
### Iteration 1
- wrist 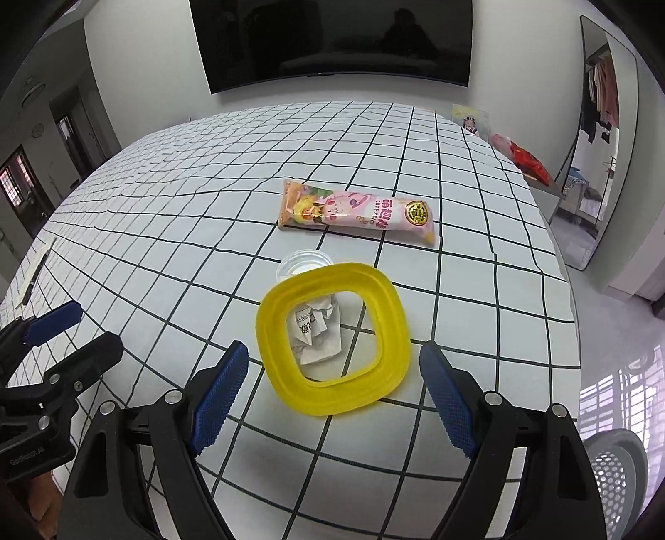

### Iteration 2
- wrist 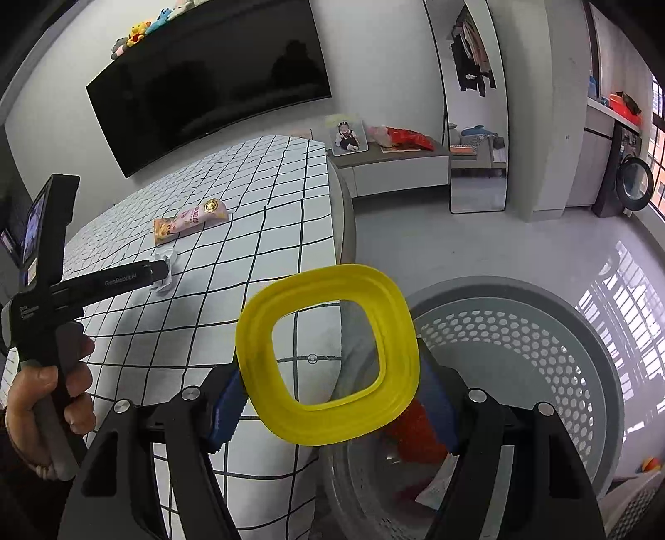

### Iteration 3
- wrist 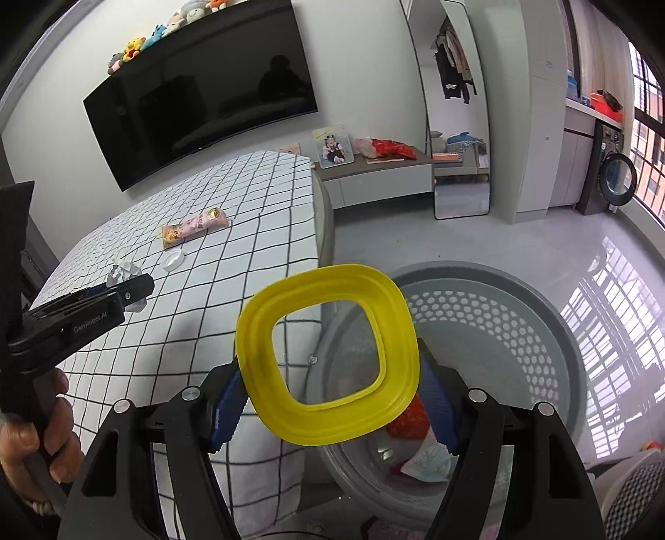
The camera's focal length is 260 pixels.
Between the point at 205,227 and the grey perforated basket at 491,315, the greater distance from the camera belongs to the point at 205,227.
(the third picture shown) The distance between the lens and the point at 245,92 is 101 centimetres.
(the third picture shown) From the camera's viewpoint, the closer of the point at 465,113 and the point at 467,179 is the point at 465,113.
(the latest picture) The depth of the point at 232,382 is 8 centimetres.
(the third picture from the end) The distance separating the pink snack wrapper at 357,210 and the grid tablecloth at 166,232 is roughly 21 centimetres.
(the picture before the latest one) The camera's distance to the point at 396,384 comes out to 10 centimetres.
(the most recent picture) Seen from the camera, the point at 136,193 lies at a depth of 132 centimetres.
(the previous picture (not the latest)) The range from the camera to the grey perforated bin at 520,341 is 22 centimetres.
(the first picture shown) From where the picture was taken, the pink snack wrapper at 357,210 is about 18 centimetres away.
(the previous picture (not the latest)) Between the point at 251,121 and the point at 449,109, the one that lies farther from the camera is the point at 251,121.
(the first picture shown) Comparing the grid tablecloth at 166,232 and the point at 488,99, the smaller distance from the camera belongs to the grid tablecloth at 166,232.
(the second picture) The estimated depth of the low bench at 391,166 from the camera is 118 centimetres.
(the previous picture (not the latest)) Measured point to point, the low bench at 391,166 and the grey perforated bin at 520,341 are 117 centimetres apart.
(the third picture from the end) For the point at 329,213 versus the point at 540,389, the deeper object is the point at 329,213.
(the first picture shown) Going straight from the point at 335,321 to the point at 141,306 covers 17 centimetres.
